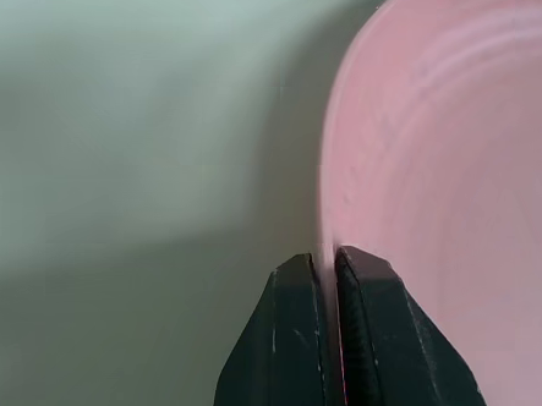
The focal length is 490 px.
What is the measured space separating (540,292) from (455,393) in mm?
66

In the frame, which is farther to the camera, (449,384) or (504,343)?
(504,343)

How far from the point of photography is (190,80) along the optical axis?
13.1 cm

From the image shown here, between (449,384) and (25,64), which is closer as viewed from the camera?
(449,384)

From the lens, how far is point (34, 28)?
0.444 feet

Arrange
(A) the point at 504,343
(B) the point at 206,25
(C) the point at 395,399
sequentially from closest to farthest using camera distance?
(C) the point at 395,399 → (A) the point at 504,343 → (B) the point at 206,25

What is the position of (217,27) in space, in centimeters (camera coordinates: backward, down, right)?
(-13.8, -4.9, -1.5)

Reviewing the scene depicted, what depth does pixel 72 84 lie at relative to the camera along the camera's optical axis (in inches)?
5.08

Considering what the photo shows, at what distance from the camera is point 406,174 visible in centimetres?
12.6

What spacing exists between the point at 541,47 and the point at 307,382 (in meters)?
0.13

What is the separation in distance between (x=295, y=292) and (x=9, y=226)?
75 mm

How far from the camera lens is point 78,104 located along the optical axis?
12.7 centimetres

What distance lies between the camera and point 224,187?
121mm

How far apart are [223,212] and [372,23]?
6.1 centimetres

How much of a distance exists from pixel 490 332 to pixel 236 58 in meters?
0.10

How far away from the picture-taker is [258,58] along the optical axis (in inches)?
5.25

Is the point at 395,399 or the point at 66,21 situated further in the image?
the point at 66,21

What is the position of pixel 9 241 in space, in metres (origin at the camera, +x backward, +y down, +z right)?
(-0.112, 0.009, -0.060)

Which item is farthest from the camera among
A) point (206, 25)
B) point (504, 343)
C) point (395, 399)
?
point (206, 25)

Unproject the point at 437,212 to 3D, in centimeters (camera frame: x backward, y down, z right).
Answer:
(-12.3, 0.2, 4.2)

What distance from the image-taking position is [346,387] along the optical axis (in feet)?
0.24

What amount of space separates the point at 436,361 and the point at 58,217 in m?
0.09

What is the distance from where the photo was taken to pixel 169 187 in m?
0.12
